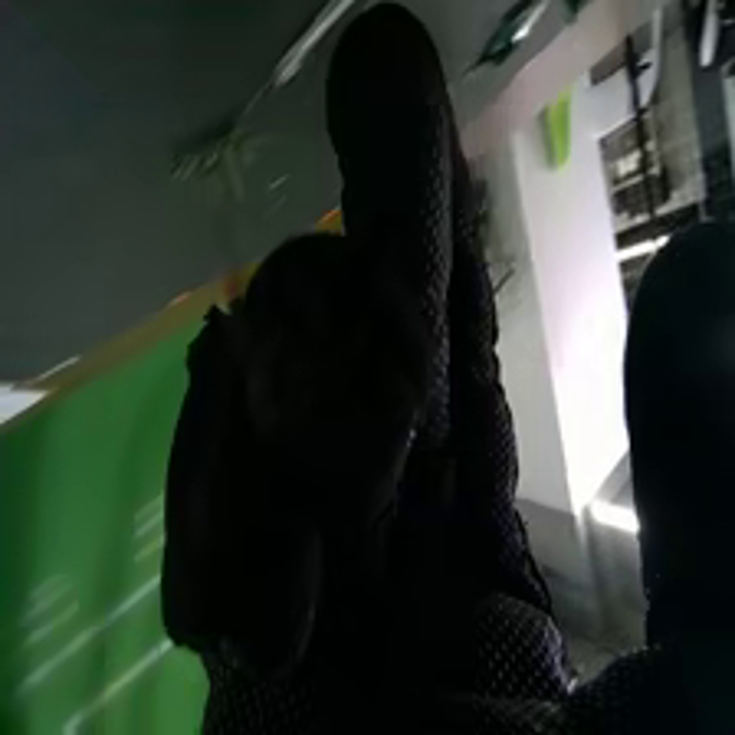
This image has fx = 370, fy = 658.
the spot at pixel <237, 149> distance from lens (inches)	7.4
